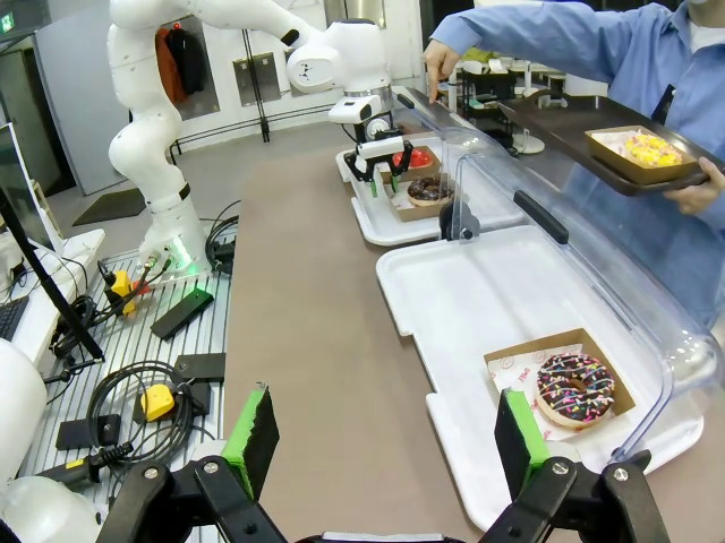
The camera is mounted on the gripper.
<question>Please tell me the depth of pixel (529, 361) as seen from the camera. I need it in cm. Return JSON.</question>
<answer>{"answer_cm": 46.1}</answer>
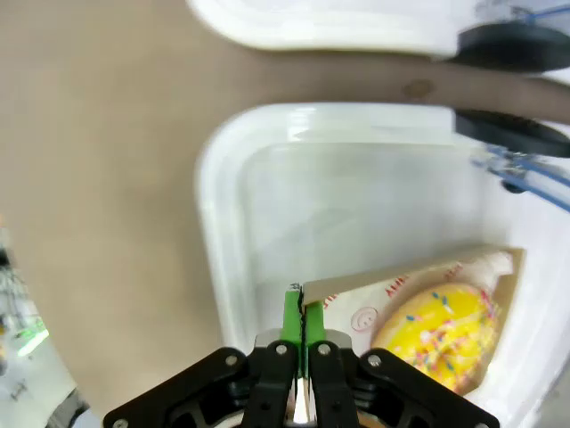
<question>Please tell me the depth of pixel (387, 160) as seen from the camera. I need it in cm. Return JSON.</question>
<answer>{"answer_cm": 16.4}</answer>
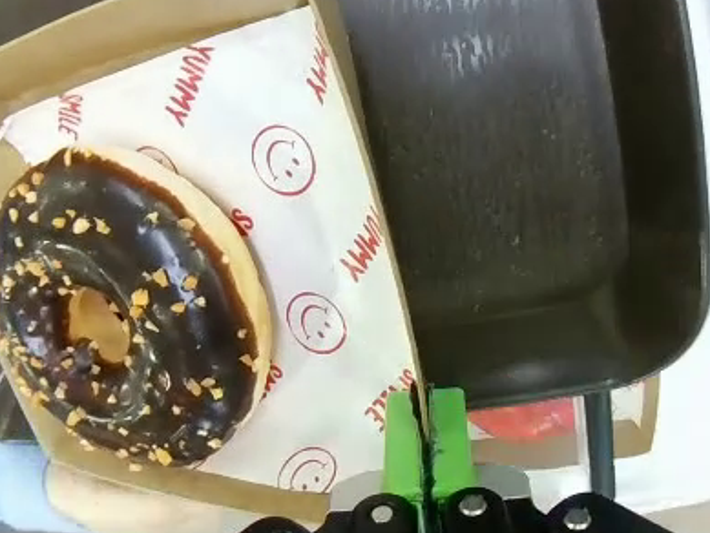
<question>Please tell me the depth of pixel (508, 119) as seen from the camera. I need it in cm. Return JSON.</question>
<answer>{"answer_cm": 20.2}</answer>
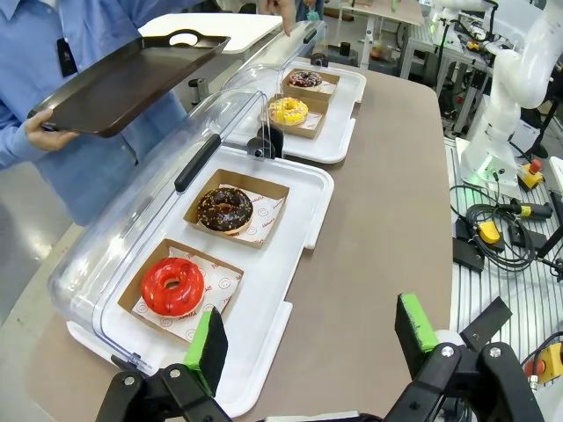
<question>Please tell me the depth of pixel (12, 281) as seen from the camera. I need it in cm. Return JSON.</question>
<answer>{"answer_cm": 121.4}</answer>
